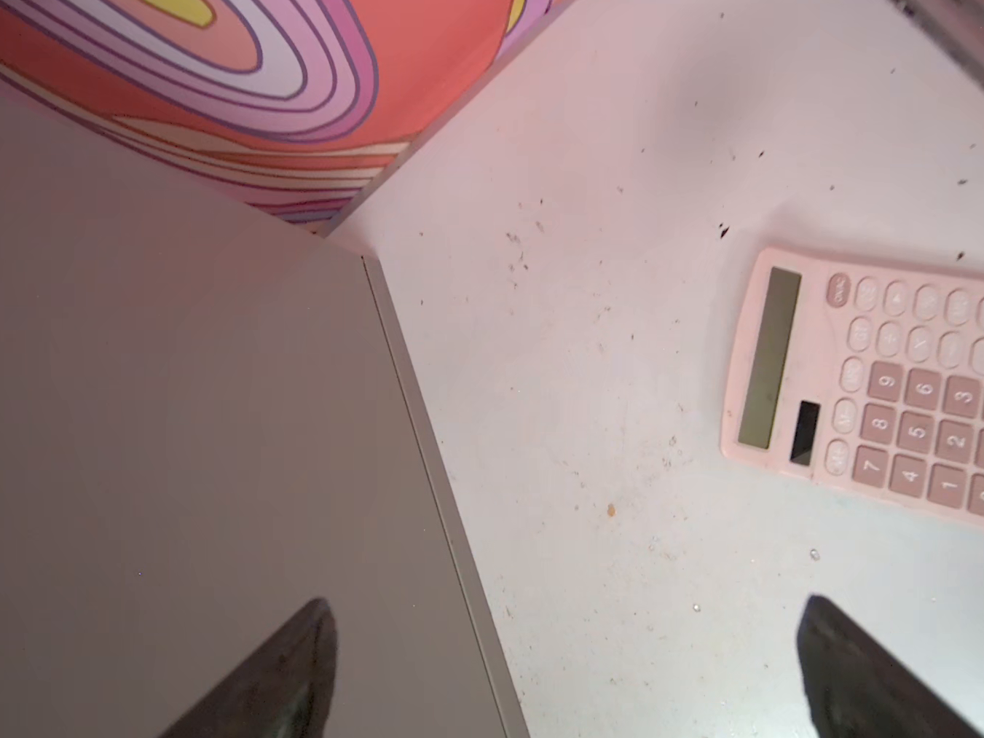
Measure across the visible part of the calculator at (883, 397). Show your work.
True size ≈ 12.0 cm
Opposite edges: (865, 496), (909, 265)
Size in pixels = √((909 − 865)² + (496 − 265)²) = 235 px
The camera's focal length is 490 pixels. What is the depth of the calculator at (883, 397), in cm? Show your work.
Depth = focal length × true size ÷ size in pixels = 490 × 12.0 ÷ 235 = 25.0 cm
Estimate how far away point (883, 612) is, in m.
0.265
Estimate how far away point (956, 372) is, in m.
0.255
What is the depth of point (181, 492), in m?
0.242
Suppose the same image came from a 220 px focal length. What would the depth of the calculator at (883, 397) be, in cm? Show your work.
Depth = focal length × true size ÷ size in pixels = 220 × 12.0 ÷ 235 = 11.2 cm
